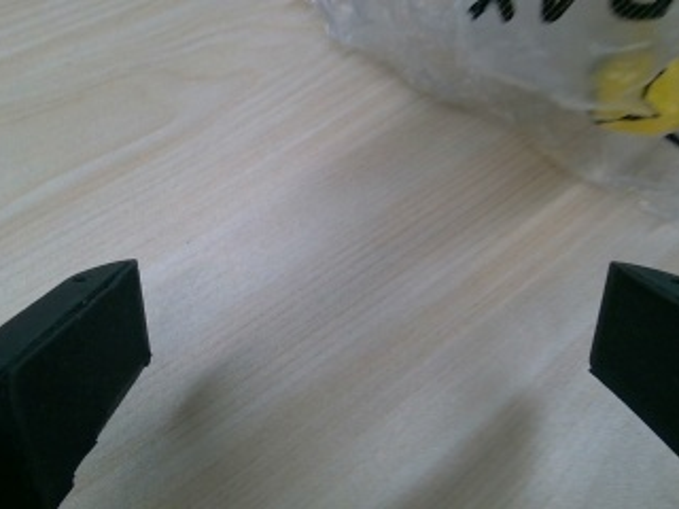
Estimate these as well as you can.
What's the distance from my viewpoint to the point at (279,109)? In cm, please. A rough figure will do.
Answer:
The camera is 15 cm from the point at (279,109).
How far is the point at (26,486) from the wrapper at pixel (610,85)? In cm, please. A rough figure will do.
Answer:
11 cm
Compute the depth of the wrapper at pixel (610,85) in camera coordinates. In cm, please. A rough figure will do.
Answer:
8 cm, roughly.
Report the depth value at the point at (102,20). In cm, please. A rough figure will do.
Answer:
The point at (102,20) sits about 17 cm away.
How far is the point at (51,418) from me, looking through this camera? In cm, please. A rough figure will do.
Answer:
Estimated at 6 cm.
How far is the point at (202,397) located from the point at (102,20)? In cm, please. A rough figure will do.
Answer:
It's about 14 cm.
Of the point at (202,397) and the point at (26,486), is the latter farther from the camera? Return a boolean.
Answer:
False
